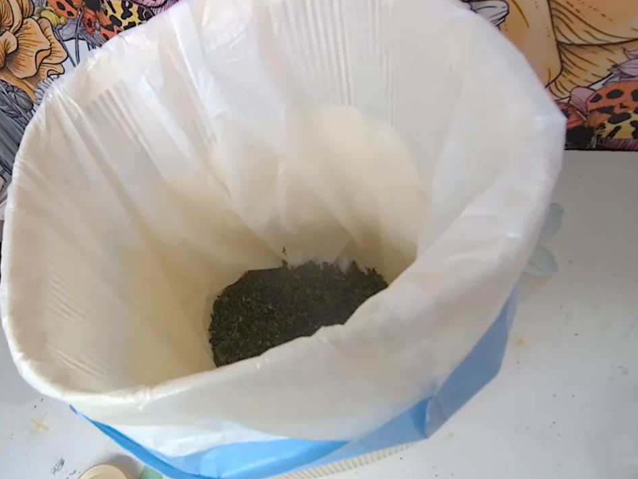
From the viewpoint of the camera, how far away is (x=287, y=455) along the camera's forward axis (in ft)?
0.650

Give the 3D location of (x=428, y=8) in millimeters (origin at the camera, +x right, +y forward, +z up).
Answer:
(50, 255, 107)

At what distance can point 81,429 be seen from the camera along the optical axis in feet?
1.492

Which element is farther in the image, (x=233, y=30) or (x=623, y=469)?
(x=623, y=469)

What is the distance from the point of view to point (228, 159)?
0.364 metres

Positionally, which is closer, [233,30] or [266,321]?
[233,30]

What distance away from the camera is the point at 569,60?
0.502 m

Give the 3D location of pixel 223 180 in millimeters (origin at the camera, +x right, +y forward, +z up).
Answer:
(-82, 377, 45)

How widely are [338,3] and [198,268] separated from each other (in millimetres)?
234

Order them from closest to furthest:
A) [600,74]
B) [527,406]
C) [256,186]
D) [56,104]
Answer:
[56,104], [256,186], [527,406], [600,74]

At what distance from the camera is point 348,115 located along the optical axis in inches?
14.23

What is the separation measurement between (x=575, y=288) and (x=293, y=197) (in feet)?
0.884

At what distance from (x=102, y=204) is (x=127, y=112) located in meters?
0.064

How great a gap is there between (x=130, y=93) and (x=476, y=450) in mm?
383

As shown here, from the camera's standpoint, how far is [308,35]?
1.048ft

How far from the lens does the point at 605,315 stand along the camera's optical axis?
0.463 metres

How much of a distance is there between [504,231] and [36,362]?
190 millimetres

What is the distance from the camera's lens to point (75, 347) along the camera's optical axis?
0.726 feet

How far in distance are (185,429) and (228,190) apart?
24.1cm

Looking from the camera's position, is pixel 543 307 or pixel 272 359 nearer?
pixel 272 359

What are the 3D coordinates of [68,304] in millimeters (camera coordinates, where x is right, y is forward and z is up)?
(-143, 233, -34)

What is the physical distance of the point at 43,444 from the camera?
0.450m

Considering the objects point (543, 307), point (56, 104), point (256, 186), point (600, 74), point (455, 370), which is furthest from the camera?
point (600, 74)
